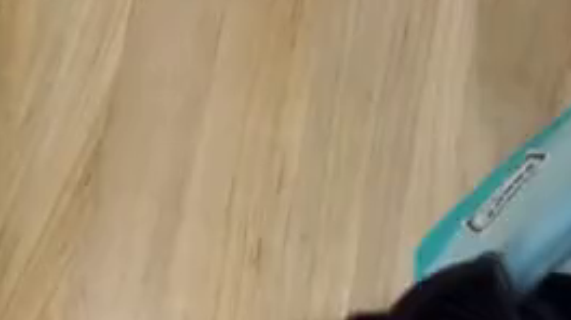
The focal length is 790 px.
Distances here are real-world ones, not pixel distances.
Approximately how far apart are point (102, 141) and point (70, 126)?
0.019 m

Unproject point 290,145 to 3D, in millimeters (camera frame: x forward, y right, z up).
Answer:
(324, 3, 5)

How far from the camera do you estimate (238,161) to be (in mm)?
329

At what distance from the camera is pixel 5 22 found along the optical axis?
0.387m

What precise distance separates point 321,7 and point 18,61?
145 mm

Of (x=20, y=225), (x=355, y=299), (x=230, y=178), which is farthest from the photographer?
(x=20, y=225)

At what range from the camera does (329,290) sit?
0.990 ft

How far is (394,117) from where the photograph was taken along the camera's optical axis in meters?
0.313

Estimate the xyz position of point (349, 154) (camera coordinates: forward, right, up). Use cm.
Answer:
(31.5, 2.6, 0.2)

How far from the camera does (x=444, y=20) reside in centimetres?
31.8

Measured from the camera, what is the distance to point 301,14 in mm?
339

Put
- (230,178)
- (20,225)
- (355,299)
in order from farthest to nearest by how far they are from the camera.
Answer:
(20,225) > (230,178) > (355,299)

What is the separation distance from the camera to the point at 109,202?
1.126 ft

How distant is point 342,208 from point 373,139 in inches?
1.19

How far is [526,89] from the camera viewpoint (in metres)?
0.300

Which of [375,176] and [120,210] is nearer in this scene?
[375,176]

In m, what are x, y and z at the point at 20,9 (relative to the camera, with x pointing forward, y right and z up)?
(0.386, -0.123, 0.069)

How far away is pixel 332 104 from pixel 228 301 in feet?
0.295

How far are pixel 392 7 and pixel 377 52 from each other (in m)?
0.020

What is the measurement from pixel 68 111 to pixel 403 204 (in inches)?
6.26

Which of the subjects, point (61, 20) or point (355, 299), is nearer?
point (355, 299)

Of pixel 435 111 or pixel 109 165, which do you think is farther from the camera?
pixel 109 165

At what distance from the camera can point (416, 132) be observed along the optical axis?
30.9 centimetres
